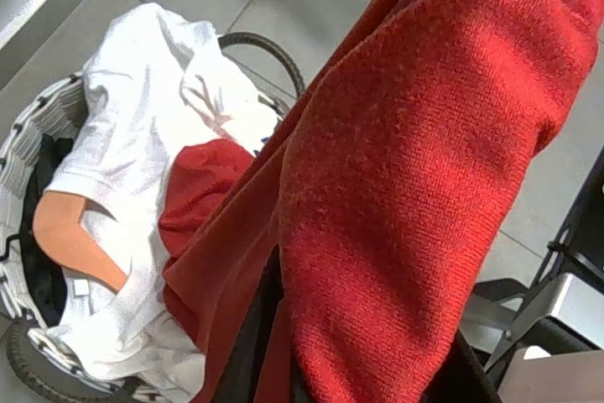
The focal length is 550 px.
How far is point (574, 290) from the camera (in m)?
0.55
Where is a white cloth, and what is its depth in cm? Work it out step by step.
Position in the image: (169, 93)
Endpoints: (98, 378), (200, 22)
Apparent size = √((200 - 98)² + (378 - 22)²) = 370 px
True size ≈ 40.0 cm
Depth = focal length × true size / apparent size = 550 × 40.0 / 370 = 59.5 cm
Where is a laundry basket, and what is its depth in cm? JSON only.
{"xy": [53, 116], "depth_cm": 60.2}
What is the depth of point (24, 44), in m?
0.89
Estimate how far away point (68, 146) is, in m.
0.63
